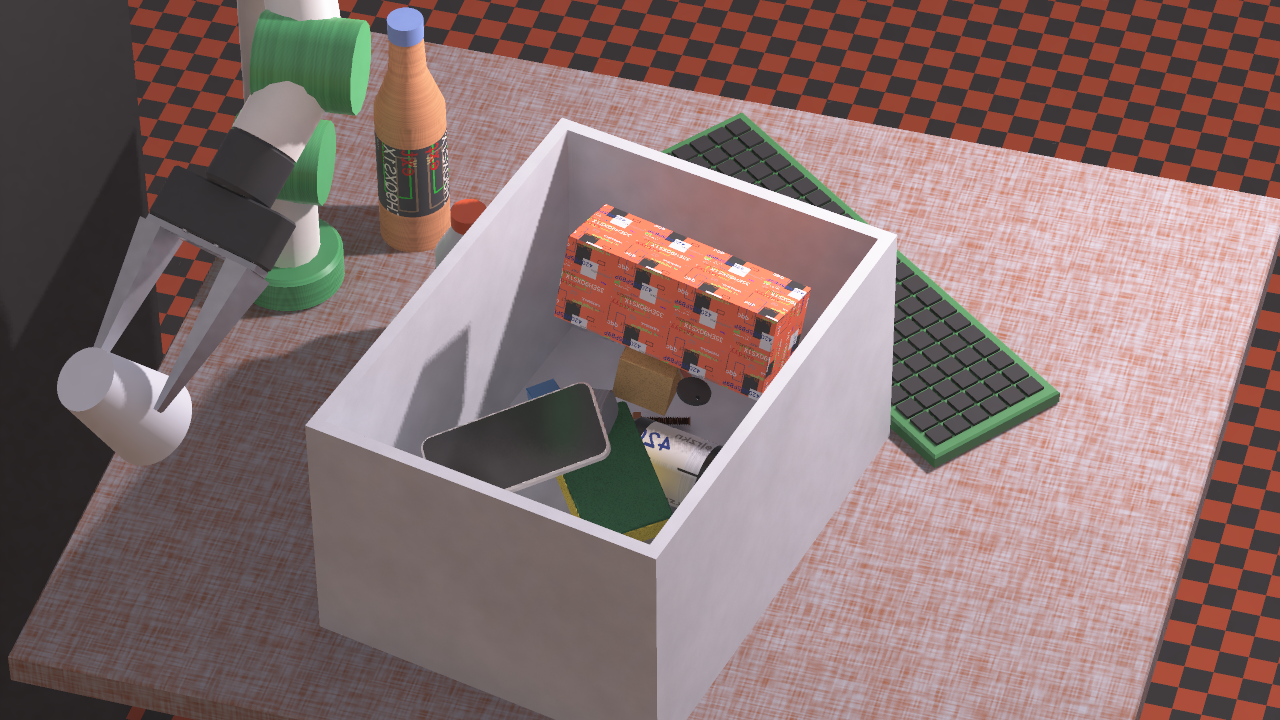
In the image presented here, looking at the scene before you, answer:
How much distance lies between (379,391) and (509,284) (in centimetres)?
20.8

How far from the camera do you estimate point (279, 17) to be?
374.7cm

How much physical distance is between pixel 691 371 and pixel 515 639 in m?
0.256

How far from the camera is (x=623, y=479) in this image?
400.1cm

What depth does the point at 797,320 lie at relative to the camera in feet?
12.953

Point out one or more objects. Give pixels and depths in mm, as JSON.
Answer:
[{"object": "box", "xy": [680, 301], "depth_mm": 3932}, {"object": "cup", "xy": [124, 405], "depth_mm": 3701}]

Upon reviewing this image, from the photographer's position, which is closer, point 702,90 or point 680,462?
point 680,462

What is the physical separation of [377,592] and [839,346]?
1.329 feet

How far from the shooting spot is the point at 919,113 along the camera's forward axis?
5.650 metres

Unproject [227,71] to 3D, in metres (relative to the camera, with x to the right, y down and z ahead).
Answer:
(-0.462, -0.323, 5.710)

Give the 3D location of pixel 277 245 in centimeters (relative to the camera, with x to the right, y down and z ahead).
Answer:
(-26.4, -8.3, 371.3)

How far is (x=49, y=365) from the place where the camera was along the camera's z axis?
4.571 meters

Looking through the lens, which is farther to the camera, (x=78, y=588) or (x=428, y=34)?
(x=428, y=34)

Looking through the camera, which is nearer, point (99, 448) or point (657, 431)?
point (657, 431)

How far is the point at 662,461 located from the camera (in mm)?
4042

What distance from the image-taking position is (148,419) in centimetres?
372.0

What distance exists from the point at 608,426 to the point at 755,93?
1721 millimetres

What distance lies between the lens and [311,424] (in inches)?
151.16
